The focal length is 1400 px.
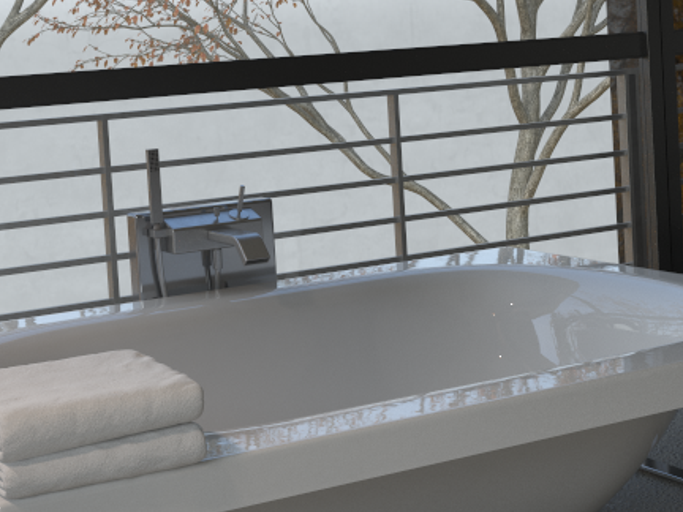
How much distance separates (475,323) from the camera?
371 cm

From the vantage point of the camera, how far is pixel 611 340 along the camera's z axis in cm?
349

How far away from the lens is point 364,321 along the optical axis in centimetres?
363

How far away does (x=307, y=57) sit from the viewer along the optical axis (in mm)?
4381

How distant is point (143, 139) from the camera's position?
5570 mm

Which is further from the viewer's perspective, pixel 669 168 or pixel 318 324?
pixel 669 168

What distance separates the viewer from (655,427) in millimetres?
3011

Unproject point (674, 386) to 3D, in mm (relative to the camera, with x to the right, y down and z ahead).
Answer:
(598, 232, 2654)

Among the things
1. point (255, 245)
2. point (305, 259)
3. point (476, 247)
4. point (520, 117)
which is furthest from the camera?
point (520, 117)

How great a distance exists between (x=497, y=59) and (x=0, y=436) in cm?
309

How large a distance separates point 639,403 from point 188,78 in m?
2.00

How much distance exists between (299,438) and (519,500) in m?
0.76

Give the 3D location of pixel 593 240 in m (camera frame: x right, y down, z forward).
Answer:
(1.22, -0.08, 7.02)

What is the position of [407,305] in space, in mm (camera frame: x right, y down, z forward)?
(167, 126, 3695)

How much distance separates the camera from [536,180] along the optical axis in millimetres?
19852

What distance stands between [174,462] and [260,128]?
3830 mm

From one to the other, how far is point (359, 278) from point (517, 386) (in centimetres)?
121

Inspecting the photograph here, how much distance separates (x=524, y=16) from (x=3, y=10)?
15.3 metres

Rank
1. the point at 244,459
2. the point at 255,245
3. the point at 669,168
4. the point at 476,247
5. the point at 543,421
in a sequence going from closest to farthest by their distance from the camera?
the point at 244,459 < the point at 543,421 < the point at 255,245 < the point at 669,168 < the point at 476,247

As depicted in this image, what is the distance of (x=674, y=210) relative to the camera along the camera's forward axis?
17.0 ft

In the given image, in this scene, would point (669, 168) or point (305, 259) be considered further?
point (305, 259)

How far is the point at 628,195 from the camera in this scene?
29.7 feet
